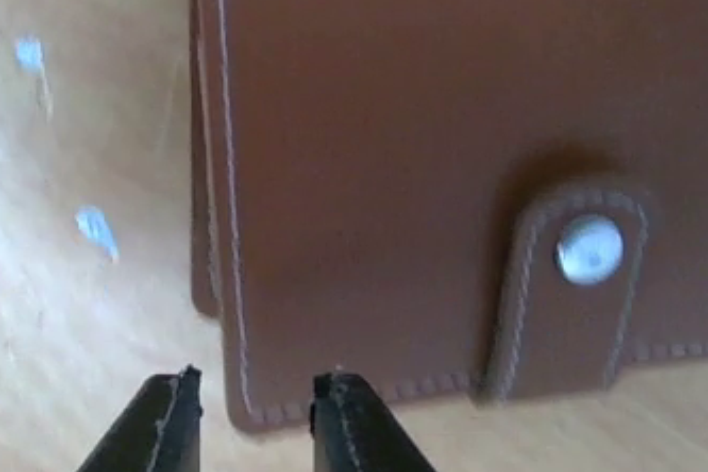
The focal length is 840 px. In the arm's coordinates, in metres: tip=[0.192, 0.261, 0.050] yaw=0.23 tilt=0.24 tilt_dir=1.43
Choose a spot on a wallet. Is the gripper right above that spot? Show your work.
Wallet: at (547, 122)
Where the gripper would land: (243, 329)
Error right in the picture ≈ 0.043 m
Error up in the picture ≈ 0.028 m
Picture right, in the arm's axes = (cos(yaw), sin(yaw)) = (cos(0.23), sin(0.23)) = (0.974, 0.228)
Picture up, in the arm's axes = (-sin(yaw), cos(yaw)) = (-0.228, 0.974)
Move = error right × picture right + error up × picture up = 0.043 × (0.974, 0.228) + 0.028 × (-0.228, 0.974) = (0.035, 0.037) m
Target = tip + move = (0.192, 0.261) + (0.035, 0.037) = (0.227, 0.298) m
Length of the move = √(0.035² + 0.037²) = 0.051 m
Lined up (within 0.02 m)? 0.051 ≥ 0.02, so no
